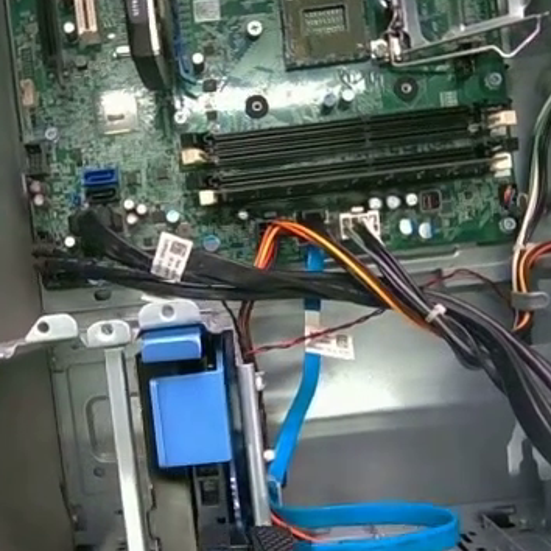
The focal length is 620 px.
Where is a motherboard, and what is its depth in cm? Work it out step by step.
Position in the image: (214, 87)
Edges: (19, 98), (508, 98)
Apparent span = 508 - 19 = 489 px
Actual span ~ 24.6 cm
Distance from the camera = focal length * actual span / apparent span = 620 * 24.6 / 489 = 31.2 cm
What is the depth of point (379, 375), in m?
0.34
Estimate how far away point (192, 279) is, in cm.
25.3
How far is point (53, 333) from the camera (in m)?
0.18
